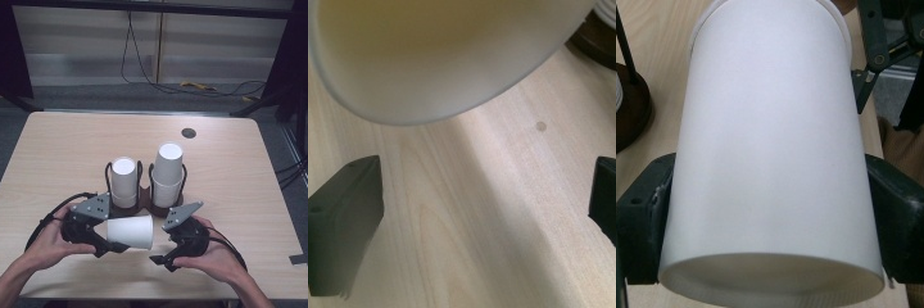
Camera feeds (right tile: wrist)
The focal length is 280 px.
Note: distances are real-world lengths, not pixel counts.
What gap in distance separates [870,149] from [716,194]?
8.10 inches

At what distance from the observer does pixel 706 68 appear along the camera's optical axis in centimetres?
8.3

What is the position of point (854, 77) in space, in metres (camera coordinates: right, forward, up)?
(0.045, 0.156, 0.041)

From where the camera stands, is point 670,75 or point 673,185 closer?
point 673,185

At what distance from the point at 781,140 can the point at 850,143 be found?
0.83 inches

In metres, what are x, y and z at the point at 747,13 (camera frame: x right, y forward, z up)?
(-0.007, 0.085, 0.043)

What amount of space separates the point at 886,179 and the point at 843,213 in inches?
0.95

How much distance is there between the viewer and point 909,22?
0.470ft

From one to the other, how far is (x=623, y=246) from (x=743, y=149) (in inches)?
1.53

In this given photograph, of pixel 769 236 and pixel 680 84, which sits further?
pixel 680 84

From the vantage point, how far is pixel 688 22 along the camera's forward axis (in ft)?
1.009

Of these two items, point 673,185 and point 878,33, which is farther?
point 878,33

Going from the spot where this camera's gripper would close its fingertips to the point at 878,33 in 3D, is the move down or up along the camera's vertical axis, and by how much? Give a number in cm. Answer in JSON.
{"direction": "up", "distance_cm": 6.8}

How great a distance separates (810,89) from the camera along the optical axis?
2.99 inches

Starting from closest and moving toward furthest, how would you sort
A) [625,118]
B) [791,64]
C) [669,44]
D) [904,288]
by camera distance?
[791,64]
[904,288]
[625,118]
[669,44]

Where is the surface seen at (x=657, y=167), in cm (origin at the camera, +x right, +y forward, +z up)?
(-3.5, 8.4, -0.4)

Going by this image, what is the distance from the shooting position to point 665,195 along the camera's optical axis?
7.6 cm

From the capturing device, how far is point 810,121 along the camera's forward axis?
7.1 centimetres

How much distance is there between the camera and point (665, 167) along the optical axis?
0.274ft

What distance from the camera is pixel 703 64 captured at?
84 mm

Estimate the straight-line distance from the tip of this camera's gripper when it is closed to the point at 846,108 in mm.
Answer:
45

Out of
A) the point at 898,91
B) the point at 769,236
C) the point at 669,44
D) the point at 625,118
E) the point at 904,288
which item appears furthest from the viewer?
the point at 898,91

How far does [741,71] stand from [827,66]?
1.02 inches

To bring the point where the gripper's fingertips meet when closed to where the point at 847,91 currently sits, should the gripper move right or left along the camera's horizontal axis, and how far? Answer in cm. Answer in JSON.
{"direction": "right", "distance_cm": 2.6}

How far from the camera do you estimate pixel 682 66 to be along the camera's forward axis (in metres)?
0.267

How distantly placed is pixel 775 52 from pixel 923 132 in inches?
12.78

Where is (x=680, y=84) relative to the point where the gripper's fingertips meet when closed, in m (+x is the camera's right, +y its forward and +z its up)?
(-0.081, 0.140, 0.073)
